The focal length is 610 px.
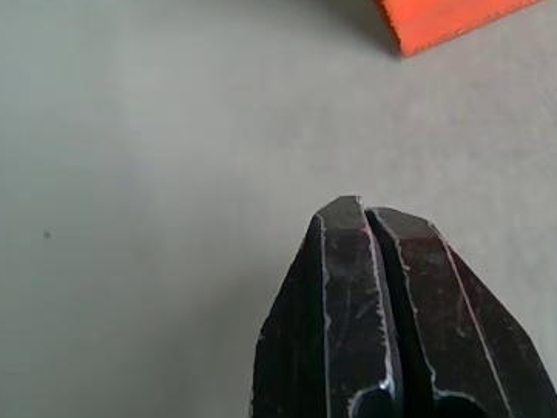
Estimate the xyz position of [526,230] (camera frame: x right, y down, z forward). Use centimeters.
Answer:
(4.8, 0.4, 11.4)

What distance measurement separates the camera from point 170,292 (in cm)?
12.8

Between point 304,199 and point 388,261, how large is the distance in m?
0.053

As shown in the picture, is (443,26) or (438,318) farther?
(443,26)

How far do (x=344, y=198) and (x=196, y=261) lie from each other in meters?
0.045

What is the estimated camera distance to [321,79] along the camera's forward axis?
0.138 metres

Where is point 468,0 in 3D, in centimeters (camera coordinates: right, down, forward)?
(4.3, -4.7, 13.0)

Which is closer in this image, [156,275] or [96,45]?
[156,275]

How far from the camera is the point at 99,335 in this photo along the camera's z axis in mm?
128

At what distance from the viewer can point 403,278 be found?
7.1 centimetres

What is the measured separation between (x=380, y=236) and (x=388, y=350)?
0.023 meters

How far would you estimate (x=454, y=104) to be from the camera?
127 millimetres

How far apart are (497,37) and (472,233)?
0.047 m

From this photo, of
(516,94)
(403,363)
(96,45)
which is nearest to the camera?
(403,363)

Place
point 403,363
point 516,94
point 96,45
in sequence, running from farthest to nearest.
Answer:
point 96,45 > point 516,94 > point 403,363

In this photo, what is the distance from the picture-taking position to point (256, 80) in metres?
0.142

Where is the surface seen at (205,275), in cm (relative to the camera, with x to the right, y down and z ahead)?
(-1.5, 1.3, 12.7)

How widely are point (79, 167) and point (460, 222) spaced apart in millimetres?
89

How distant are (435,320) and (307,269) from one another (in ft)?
0.055

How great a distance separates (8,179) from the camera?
0.497 feet

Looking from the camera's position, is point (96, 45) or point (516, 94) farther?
point (96, 45)

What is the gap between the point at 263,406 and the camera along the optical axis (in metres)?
0.064

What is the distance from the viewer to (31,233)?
0.143 metres
